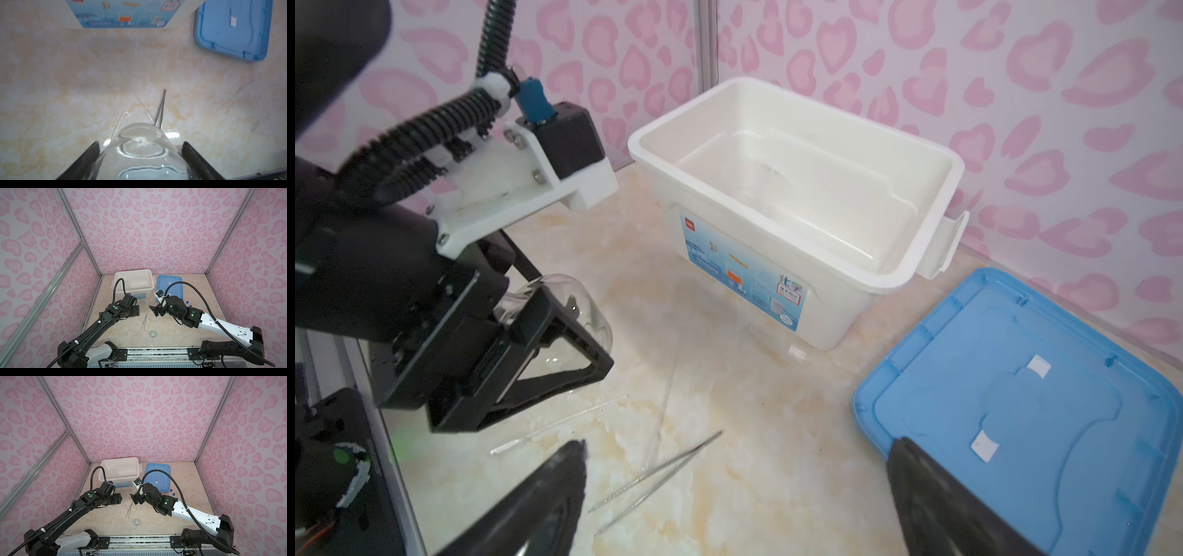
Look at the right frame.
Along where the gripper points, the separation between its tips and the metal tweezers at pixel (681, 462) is 15 cm.
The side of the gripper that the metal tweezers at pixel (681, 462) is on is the left.
